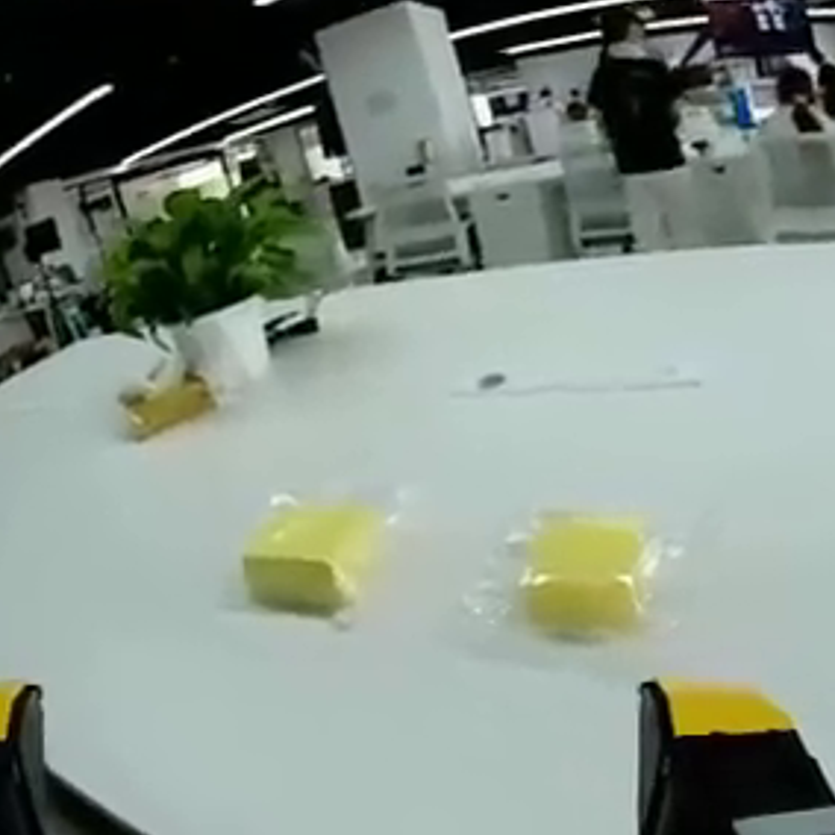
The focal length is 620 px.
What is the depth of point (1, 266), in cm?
566.0
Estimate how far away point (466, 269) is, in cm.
343.2
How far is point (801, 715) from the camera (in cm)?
22.8
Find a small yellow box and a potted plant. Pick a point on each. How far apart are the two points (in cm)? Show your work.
Small yellow box: at (310, 554), depth ≈ 44.4 cm
Potted plant: at (192, 274), depth ≈ 84.6 cm
Difference in the image plane ≈ 35.4 cm
Depth difference = 84.6 − 44.4 = 40.2 cm
Total distance = √(difference in the image plane² + depth difference²) = √(35.4² + 40.2²) = 53.6 cm
